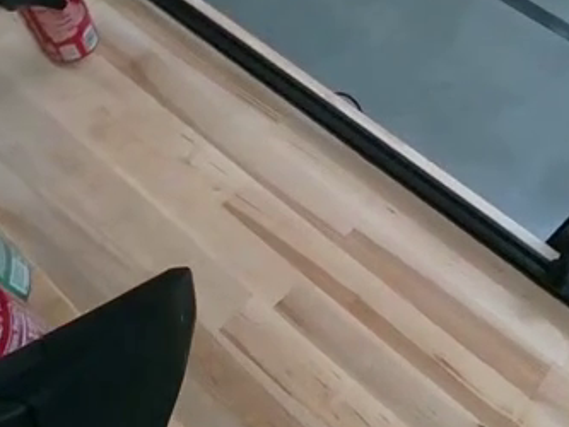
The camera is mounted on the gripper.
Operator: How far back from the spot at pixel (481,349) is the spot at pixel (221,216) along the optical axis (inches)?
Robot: About 3.0 inches
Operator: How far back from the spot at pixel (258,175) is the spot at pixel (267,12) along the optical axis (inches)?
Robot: About 49.8 inches
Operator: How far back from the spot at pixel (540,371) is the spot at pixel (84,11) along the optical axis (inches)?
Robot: About 5.7 inches
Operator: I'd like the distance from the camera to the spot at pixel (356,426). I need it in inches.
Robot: About 18.6 inches
